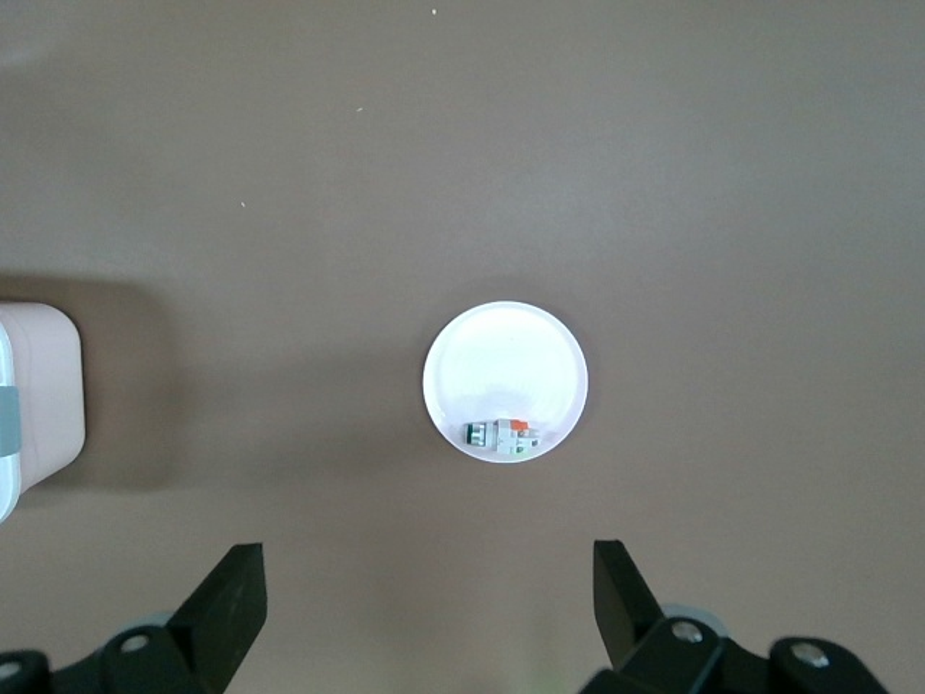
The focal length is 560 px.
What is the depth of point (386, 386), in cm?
65.1
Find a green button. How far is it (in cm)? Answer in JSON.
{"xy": [502, 431], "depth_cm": 62.1}
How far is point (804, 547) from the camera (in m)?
0.66
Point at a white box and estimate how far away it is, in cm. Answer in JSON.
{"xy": [36, 398], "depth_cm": 55.7}
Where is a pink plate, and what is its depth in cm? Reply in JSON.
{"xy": [506, 363], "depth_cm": 64.0}
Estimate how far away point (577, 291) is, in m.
0.63
